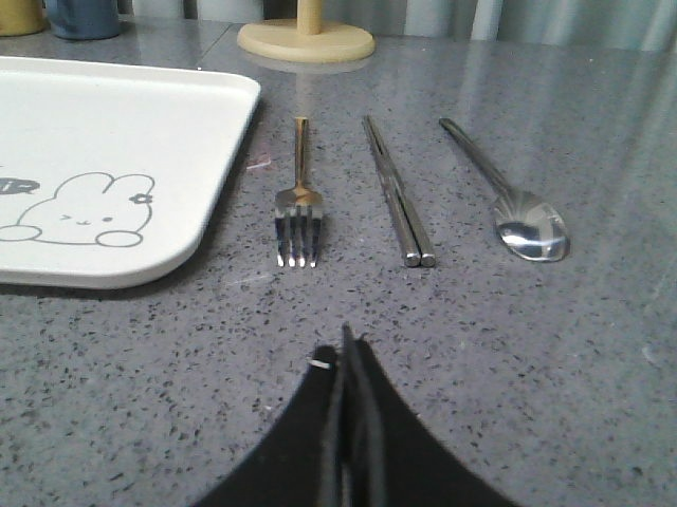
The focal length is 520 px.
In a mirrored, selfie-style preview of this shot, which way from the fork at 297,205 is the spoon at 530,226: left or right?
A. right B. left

B

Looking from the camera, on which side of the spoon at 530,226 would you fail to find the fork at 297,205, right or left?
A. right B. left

A

